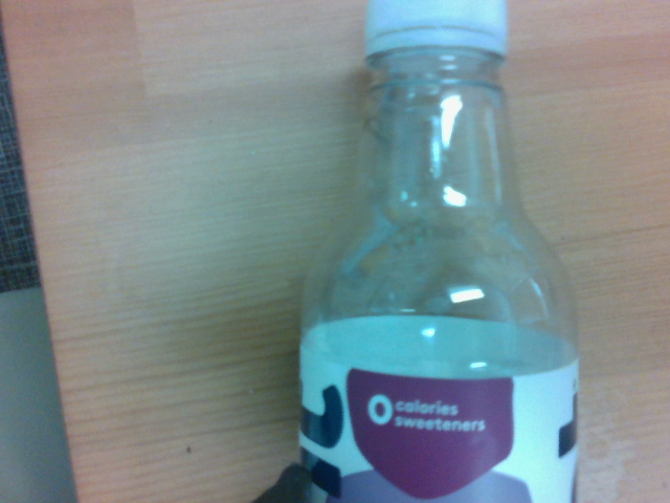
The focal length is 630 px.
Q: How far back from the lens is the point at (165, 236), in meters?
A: I'd estimate 0.166 meters.
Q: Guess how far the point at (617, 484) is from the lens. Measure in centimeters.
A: The camera is 17.6 centimeters from the point at (617, 484).
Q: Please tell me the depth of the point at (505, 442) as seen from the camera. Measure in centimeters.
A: About 12.0 centimeters.
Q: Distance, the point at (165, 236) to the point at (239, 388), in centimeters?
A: approx 4.4 centimeters
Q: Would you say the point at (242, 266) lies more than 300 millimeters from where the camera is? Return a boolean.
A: false
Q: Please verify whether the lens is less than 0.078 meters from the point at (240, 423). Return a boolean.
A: false
